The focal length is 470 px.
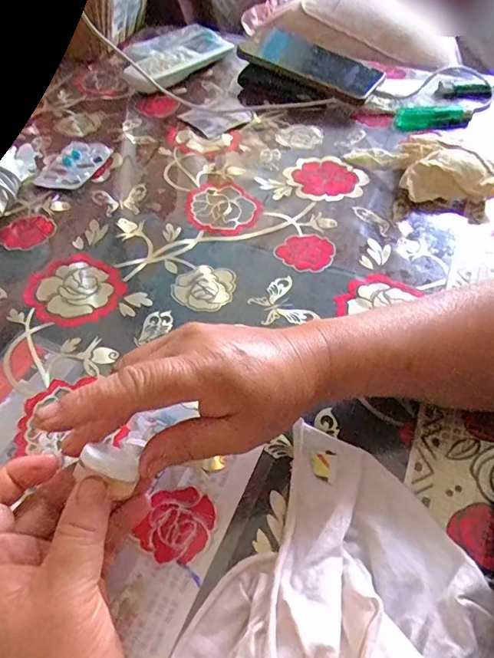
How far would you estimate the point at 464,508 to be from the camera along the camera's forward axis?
28.1cm

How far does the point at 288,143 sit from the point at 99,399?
0.407m

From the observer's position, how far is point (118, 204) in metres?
0.451

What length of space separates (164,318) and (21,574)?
0.208 m

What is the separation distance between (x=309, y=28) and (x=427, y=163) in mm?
449

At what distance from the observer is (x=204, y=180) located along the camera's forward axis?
47.5cm

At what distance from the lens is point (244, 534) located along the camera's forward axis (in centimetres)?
27.6

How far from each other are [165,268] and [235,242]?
6.7 cm

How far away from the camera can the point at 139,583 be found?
261mm

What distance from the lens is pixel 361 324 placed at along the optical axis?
277 mm

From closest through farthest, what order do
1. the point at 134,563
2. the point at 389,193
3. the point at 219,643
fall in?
the point at 219,643 < the point at 134,563 < the point at 389,193

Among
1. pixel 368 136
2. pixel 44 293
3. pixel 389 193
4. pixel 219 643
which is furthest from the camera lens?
pixel 368 136

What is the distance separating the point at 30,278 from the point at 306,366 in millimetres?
265

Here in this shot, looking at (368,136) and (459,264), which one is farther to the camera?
(368,136)

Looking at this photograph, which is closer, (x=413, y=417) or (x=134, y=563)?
(x=134, y=563)

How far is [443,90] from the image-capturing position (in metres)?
0.578

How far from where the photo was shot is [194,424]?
0.236 m

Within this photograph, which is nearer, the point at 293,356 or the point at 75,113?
the point at 293,356

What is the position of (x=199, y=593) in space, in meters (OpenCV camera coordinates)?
(-0.026, 0.144, 0.257)

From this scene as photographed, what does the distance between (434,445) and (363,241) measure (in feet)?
0.637

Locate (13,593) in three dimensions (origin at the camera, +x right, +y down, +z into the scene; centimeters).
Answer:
(-9.3, 10.5, 18.7)

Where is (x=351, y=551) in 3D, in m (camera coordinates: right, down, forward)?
(0.059, 0.125, 0.266)

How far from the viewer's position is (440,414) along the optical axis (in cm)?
31.8
